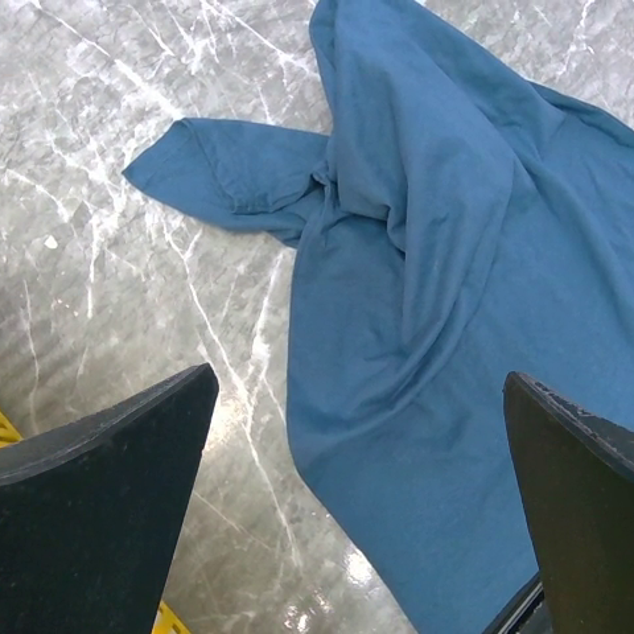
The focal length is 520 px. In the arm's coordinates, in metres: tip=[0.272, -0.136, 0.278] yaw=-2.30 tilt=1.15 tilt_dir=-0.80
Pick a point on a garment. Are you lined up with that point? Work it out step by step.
Garment: pixel (486, 230)
Going straight down, the gripper lands at: (321, 428)
Offset right in the picture ~ 0.118 m
Offset up in the picture ~ 0.148 m
Picture right, in the arm's axes = (cos(yaw), sin(yaw)) = (cos(-2.30), sin(-2.30)) = (-0.666, -0.746)
Picture up, in the arm's axes = (-sin(yaw), cos(yaw)) = (0.746, -0.666)
Move = offset right * picture right + offset up * picture up = 0.118 * (-0.666, -0.746) + 0.148 * (0.746, -0.666) = (0.032, -0.187) m
New position = tip + move = (0.272, -0.136) + (0.032, -0.187) = (0.304, -0.323) m
Distance to move = sqrt(0.032**2 + (-0.187)**2) = 0.190 m
Lined up (within 0.02 m)? 0.190 >= 0.02, so no
